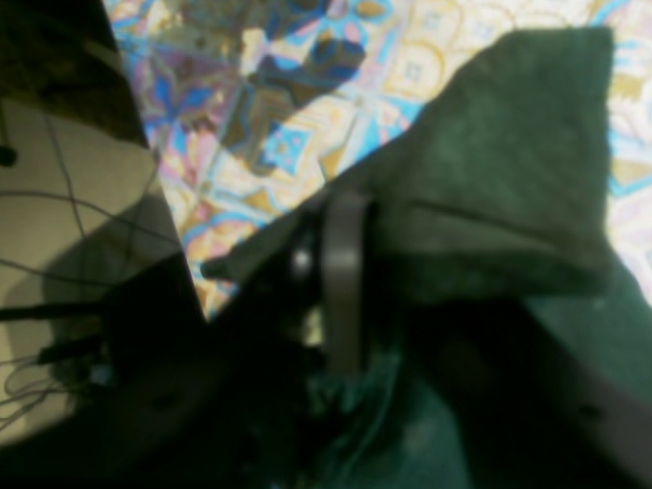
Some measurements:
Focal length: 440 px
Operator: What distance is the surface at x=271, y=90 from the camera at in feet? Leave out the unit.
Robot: 0.9
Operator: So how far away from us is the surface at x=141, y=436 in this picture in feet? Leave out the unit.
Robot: 0.2
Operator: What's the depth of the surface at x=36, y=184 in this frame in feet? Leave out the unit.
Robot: 5.1
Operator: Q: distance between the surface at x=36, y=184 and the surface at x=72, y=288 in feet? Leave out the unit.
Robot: 1.3
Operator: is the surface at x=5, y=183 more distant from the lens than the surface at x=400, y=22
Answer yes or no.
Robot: Yes.
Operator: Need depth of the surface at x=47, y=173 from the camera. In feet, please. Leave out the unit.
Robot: 5.1
